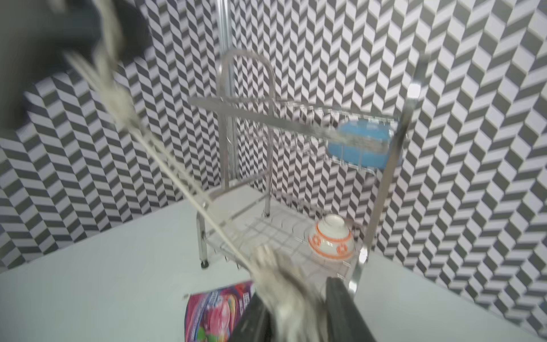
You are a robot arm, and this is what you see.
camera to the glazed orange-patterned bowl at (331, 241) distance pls 41.9 cm.
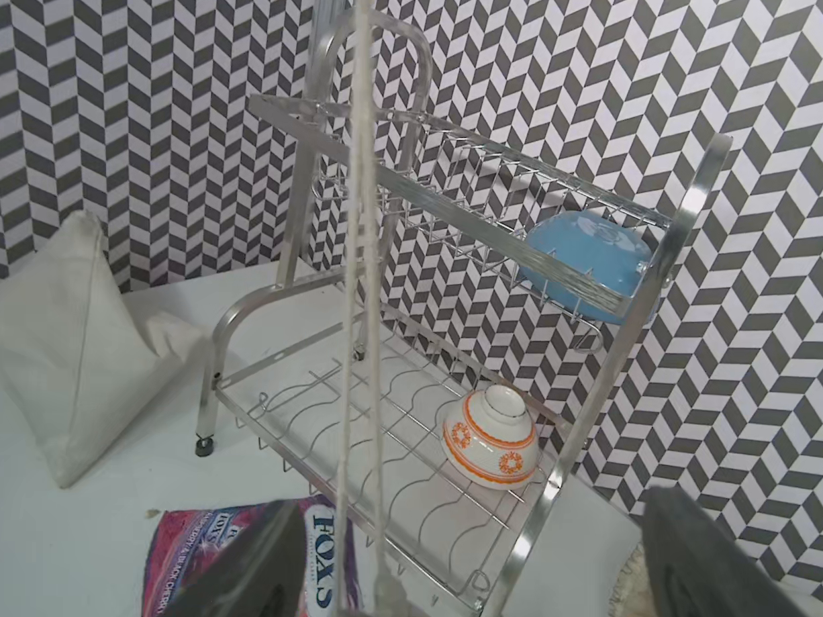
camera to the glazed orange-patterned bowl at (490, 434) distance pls 47.3 cm.
